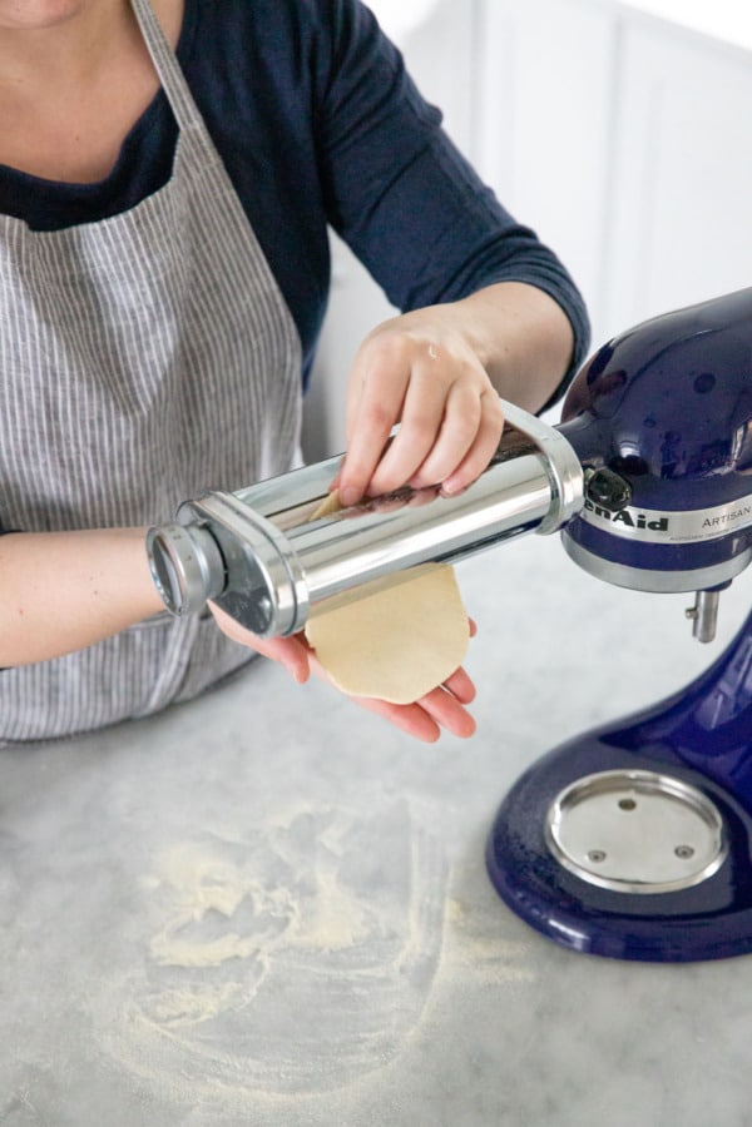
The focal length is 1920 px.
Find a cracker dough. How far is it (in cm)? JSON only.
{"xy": [394, 636], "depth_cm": 111.1}
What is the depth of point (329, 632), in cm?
109.2
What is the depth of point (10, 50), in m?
1.319
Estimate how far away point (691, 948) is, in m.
1.214
